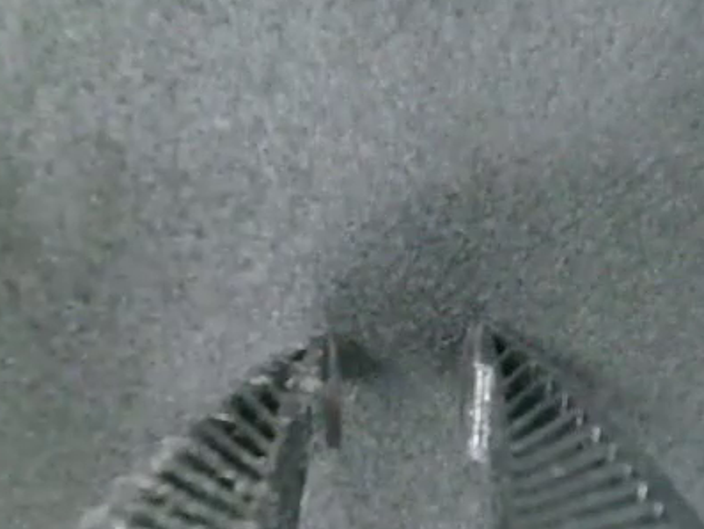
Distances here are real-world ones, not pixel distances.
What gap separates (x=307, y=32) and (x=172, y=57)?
19 millimetres

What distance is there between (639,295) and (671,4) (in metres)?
0.041

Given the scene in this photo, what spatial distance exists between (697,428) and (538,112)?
0.055m

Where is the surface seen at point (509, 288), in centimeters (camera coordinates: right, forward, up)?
(2.3, 11.8, -0.4)

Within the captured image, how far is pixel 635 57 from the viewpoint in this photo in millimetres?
106

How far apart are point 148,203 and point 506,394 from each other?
5.9 cm

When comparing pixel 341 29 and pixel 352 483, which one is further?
pixel 352 483

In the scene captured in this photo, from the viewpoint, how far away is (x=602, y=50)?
10.6cm

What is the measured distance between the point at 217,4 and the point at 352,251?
3.9cm

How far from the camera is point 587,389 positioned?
0.397 ft

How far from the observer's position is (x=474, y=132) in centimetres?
11.2

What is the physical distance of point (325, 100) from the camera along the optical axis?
0.371ft

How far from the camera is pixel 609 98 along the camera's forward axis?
108 millimetres

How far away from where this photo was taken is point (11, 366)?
132 millimetres

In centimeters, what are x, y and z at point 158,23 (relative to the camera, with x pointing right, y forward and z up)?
(-2.6, 11.3, 3.3)

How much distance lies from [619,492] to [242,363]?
0.204 feet

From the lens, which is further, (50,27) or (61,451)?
(61,451)

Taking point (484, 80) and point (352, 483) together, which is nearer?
point (484, 80)

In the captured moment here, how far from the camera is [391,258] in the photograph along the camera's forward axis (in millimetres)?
119

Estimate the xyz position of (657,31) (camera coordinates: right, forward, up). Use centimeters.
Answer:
(4.1, 10.5, 3.1)

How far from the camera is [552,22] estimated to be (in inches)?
4.17
